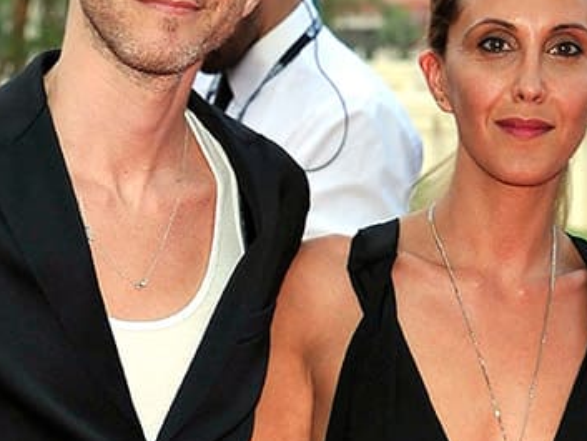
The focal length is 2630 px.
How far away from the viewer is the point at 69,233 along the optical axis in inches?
123

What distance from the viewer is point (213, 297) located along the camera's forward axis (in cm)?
323

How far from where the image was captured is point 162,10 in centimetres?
324

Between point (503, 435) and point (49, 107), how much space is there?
0.83 metres

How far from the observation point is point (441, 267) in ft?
12.4

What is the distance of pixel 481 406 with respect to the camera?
12.1 ft

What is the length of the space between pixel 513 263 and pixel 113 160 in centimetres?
74

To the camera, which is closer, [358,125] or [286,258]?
[286,258]

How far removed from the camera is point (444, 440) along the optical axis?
142 inches

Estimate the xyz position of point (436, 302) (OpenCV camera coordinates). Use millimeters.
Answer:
(202, 115, 3732)

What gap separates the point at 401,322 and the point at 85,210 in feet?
2.08

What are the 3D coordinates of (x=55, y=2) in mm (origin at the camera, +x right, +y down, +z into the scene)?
(-2567, -2353, 28384)

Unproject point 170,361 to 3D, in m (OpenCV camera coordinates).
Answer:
(-0.15, 0.17, 3.15)

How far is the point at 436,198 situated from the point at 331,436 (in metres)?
0.48

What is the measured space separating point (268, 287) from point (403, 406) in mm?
386

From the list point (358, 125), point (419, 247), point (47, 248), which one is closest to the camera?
point (47, 248)

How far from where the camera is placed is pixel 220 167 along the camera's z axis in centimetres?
343

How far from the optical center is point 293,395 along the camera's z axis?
3.60 metres

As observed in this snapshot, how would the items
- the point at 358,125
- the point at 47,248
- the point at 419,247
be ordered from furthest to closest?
the point at 358,125 > the point at 419,247 > the point at 47,248

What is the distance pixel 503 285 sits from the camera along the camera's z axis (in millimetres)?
3770

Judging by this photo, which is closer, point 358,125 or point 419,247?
point 419,247

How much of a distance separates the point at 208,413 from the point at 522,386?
70 cm
